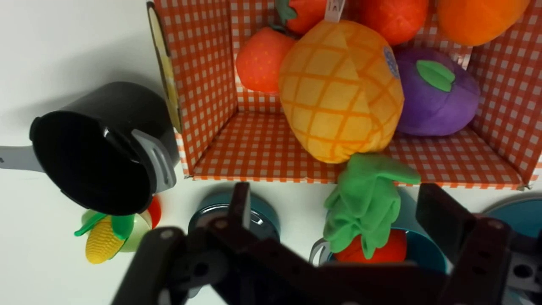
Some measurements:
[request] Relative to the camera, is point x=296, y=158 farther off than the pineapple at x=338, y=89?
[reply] Yes
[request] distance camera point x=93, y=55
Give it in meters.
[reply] Estimated at 0.315 m.
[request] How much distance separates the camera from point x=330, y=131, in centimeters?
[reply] Point x=330, y=131 sits about 19.7 cm away.
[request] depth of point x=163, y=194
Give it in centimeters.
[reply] I'd estimate 38.8 cm.
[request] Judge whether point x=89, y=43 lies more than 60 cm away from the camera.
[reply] No
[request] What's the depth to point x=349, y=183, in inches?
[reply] 8.3 in, roughly.
